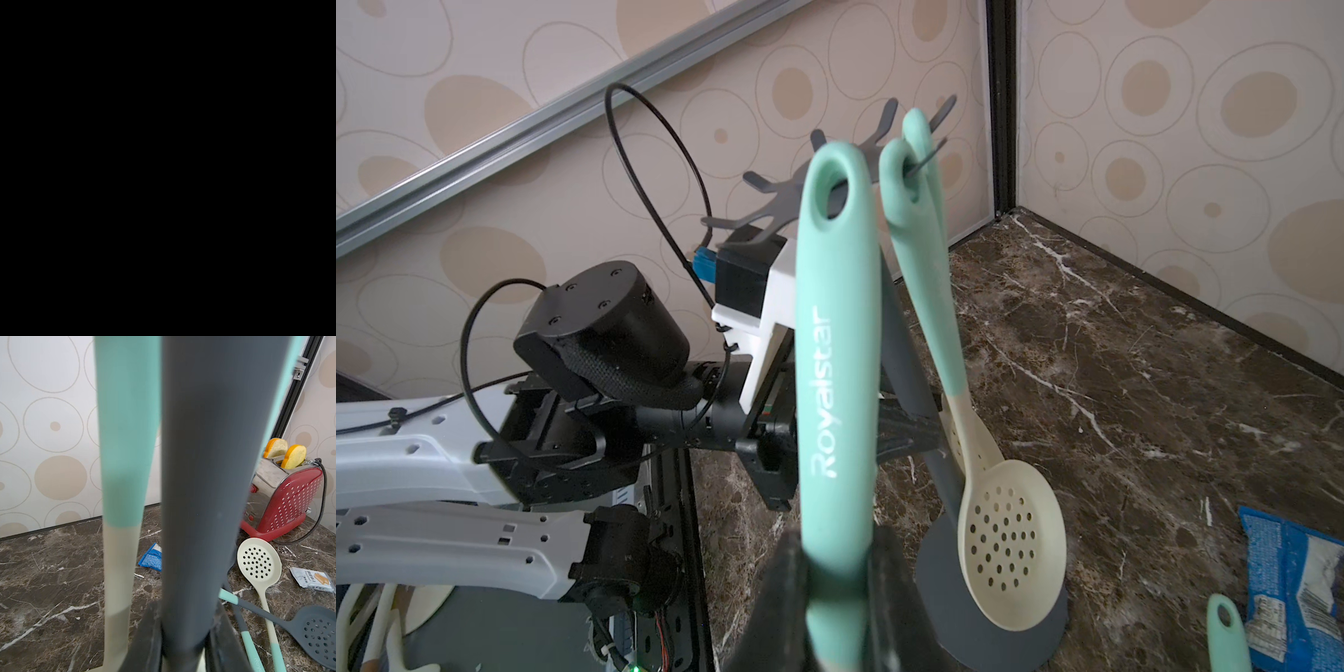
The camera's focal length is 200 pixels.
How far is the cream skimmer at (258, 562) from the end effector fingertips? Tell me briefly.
Straight-line range from the fingertips to the cream skimmer at (258, 562): 16.8 in.
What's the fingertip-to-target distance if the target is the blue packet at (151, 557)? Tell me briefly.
The distance from the fingertips to the blue packet at (151, 557) is 13.7 in.
